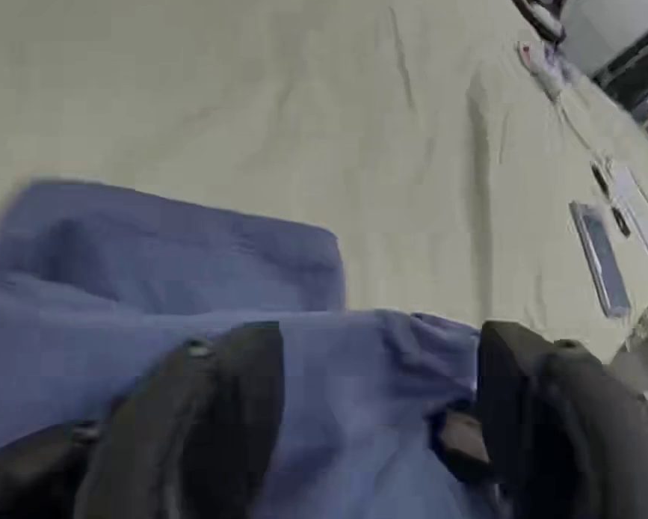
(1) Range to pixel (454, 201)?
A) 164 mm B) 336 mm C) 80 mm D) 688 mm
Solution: B
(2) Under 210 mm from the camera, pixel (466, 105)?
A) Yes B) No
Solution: B
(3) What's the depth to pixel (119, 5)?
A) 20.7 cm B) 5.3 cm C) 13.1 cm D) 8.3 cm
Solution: A
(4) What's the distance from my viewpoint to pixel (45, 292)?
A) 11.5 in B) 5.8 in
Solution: B
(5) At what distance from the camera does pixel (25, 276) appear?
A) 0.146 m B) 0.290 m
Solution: A
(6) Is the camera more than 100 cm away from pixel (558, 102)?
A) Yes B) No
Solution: B
